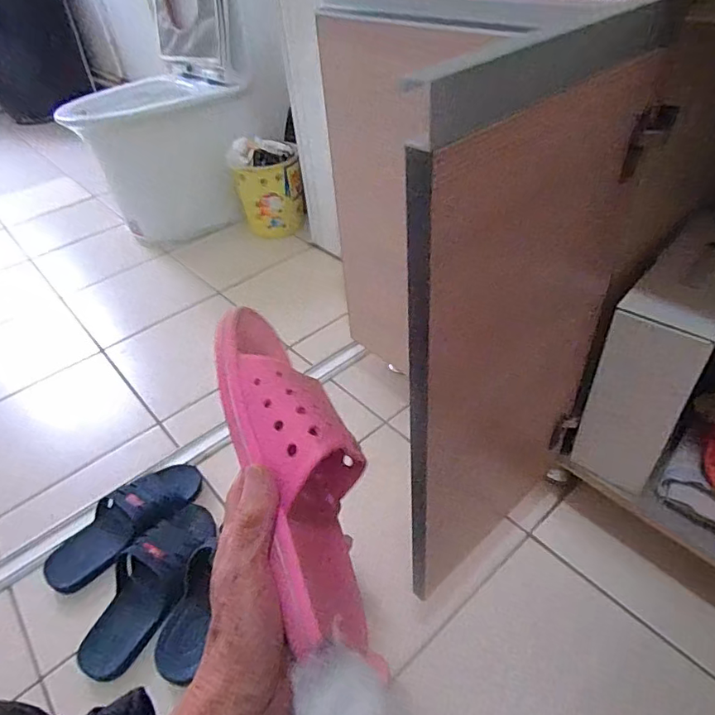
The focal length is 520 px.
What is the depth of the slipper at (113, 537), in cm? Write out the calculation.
Edges: (45, 580), (192, 465)
True size across the view: about 32.5 cm
Apparent size = sqrt((192 - 45)^2 + (580 - 465)^2) = 187 px
Depth = focal length * true size / apparent size = 520 * 32.5 / 187 = 90.4 cm
